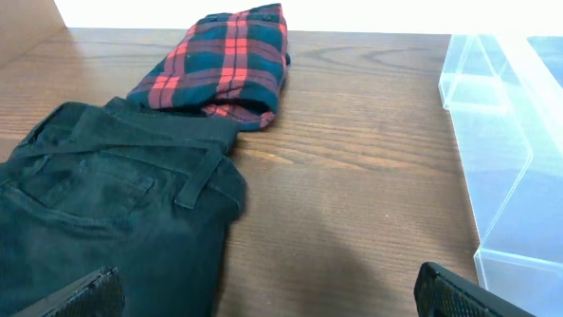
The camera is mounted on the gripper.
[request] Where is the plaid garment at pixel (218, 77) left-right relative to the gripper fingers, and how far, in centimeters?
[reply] Left 4.6 cm
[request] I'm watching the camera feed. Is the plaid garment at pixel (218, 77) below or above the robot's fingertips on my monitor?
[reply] Above
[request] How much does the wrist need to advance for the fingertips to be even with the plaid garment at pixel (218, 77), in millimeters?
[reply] 272 mm
